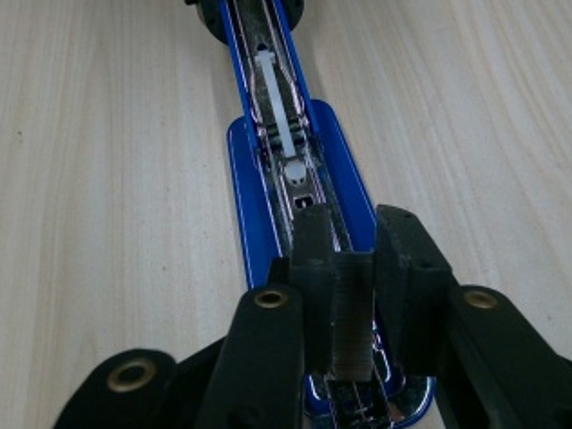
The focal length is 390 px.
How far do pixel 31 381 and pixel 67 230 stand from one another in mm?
60

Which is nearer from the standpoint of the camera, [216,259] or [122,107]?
[216,259]

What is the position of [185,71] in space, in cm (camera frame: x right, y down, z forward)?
(-4.9, -7.1, 19.9)

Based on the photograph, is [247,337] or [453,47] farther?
[453,47]

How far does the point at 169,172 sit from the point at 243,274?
0.193ft

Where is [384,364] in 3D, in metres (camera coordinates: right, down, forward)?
(0.028, 0.042, 0.107)

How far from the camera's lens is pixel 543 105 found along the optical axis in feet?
0.56

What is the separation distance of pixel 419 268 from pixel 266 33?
0.411 feet

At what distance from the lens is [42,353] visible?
0.525 ft

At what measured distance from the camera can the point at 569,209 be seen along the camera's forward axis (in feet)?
0.50

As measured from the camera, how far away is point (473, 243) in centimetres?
15.3

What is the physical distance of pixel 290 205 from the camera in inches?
5.01

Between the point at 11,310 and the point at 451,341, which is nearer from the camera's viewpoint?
the point at 451,341

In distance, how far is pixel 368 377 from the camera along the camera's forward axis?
94mm

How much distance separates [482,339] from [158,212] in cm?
14.5

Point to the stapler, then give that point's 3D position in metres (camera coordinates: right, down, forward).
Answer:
(247,194), at (-0.015, -0.008, 0.160)

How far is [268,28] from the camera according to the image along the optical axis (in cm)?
16.0

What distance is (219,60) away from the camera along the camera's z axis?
0.20 meters
